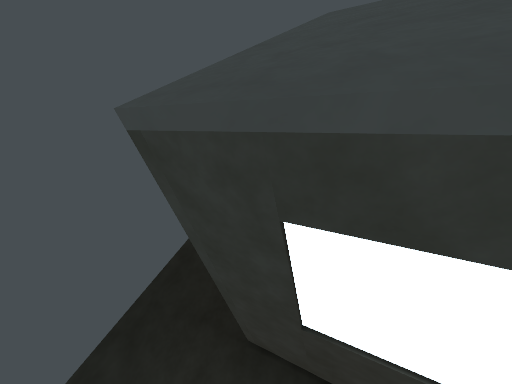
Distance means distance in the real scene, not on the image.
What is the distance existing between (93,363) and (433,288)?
3570mm

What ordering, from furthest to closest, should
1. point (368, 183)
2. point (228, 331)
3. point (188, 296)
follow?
point (188, 296), point (228, 331), point (368, 183)

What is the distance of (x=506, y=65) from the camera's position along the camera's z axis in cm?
47.5

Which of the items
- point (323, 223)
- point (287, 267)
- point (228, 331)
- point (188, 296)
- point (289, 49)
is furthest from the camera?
point (188, 296)

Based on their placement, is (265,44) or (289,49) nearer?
(289,49)

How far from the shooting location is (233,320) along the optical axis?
2740mm

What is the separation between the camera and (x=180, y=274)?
11.239 feet

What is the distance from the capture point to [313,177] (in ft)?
2.405

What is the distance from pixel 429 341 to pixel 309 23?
2.964m

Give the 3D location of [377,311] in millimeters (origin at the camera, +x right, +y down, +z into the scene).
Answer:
(589, 580, 1105)

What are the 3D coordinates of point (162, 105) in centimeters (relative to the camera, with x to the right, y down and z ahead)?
(-34.4, -31.8, 83.7)

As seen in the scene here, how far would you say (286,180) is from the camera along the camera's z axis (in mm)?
793

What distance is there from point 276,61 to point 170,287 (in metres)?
3.259

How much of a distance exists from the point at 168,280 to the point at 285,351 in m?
2.017

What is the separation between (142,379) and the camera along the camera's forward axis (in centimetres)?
245.1

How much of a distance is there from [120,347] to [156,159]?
2.892 metres

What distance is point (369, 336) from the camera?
1297 mm

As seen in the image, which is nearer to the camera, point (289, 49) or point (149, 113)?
point (149, 113)

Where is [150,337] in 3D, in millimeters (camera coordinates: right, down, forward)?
(-1289, 1778, 2783)

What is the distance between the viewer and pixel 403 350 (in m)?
1.224

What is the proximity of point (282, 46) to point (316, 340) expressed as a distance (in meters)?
2.002

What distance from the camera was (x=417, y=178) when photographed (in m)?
0.586

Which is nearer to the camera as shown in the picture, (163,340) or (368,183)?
(368,183)
